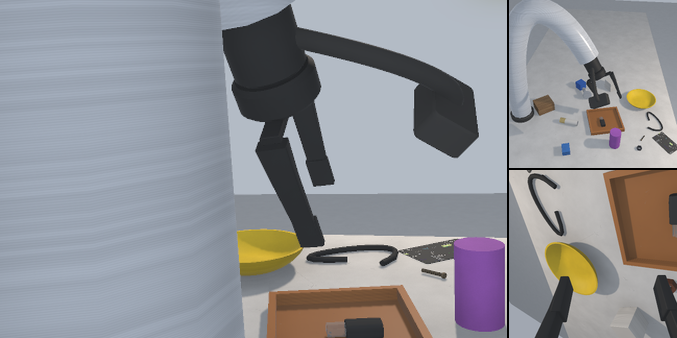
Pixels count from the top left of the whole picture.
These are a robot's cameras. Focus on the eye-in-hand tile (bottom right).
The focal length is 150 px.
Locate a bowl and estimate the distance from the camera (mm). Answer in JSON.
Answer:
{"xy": [572, 266], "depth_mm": 321}

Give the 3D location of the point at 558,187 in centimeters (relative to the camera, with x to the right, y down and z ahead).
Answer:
(-5.0, -9.8, 22.9)

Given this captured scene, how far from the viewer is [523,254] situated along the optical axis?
2693 millimetres

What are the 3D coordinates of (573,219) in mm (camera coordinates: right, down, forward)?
(-31, -56, 248)

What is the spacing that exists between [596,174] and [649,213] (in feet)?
0.263

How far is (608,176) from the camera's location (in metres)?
0.159

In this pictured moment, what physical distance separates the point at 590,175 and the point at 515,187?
0.170 metres

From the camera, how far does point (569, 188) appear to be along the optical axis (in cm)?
21.8

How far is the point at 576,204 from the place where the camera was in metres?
0.226

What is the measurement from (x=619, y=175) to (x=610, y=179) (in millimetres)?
14

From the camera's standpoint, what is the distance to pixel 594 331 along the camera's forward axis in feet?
1.522

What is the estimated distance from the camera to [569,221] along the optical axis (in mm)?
254

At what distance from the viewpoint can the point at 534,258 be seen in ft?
8.354

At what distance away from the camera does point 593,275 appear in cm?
28.9

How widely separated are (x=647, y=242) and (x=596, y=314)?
0.280 m
